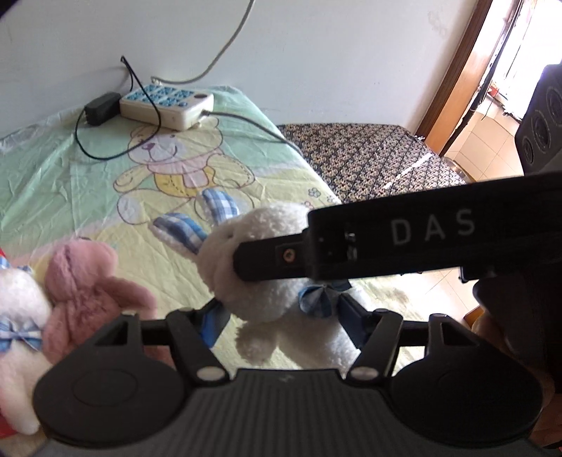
In the depth comparison of the pink plush at [85, 281] and the surface at [204, 144], the closer one is the pink plush at [85, 281].
The camera's distance to the surface at [109, 271] is greater than its distance to the surface at [278, 258] by 72 millimeters.
Between the surface at [421, 44] and the surface at [221, 139], the one that comes first in depth is the surface at [221, 139].
In camera coordinates, the surface at [142, 34] has a depth of 315 millimeters.
The range from the camera to the surface at [138, 264] is 208 millimeters.
Going straight from the surface at [221, 139] to the pink plush at [85, 281] covers 278 millimeters.
